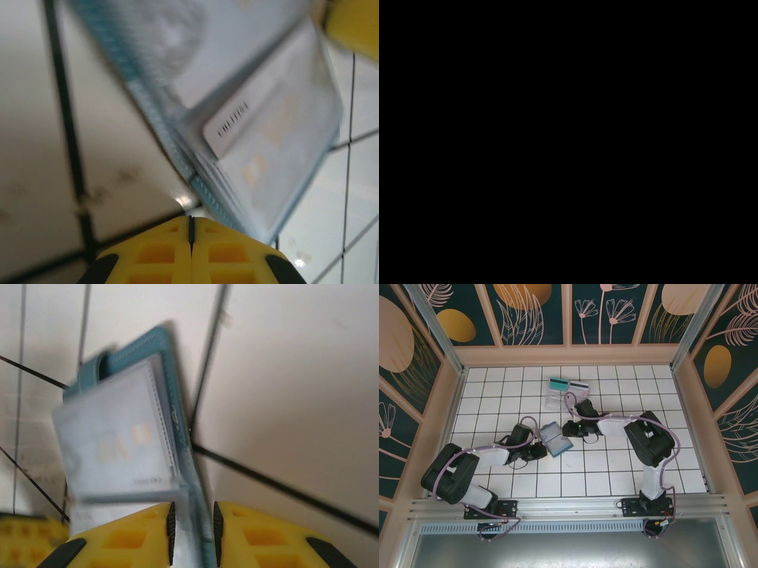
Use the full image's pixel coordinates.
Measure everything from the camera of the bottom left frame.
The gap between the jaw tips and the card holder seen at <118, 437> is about 0.060 metres.
